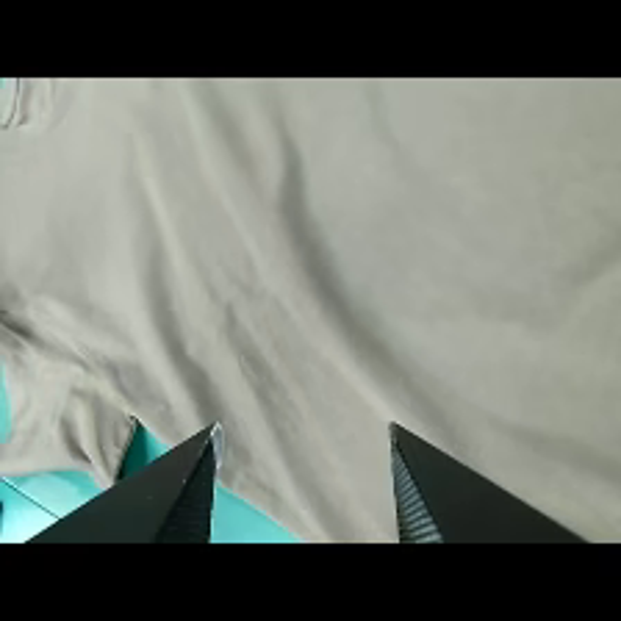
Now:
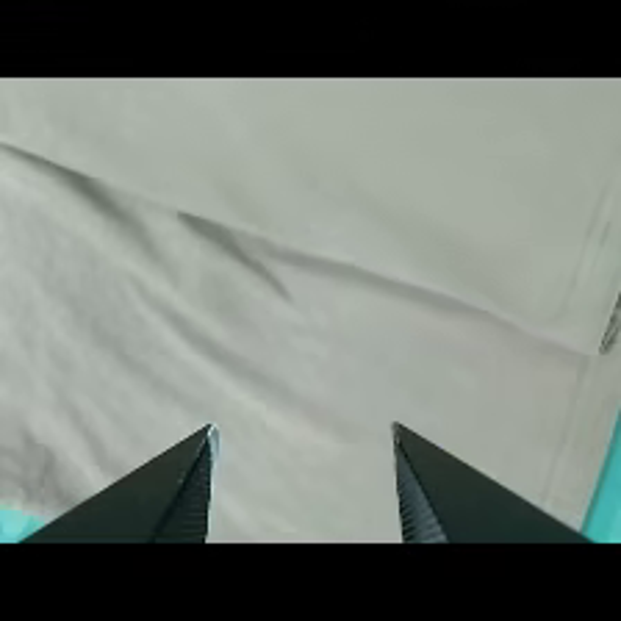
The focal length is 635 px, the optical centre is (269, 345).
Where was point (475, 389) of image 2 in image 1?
out of view
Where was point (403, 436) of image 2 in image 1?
on the gripper
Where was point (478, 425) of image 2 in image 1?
out of view
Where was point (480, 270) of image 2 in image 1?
out of view
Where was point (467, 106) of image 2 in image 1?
out of view
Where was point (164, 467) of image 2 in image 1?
on the gripper
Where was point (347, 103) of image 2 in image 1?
out of view
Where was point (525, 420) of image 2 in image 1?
out of view
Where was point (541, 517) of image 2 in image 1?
on the gripper
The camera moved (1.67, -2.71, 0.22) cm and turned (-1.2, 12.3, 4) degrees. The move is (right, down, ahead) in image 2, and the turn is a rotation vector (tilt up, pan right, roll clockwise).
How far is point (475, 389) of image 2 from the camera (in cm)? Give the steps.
Match in image 1: out of view, so can't triangulate
Depth by eye: about 33.6 cm
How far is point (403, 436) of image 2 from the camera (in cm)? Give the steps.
Match in image 1: it moves with the camera, so can't triangulate
Depth by eye: about 18.5 cm
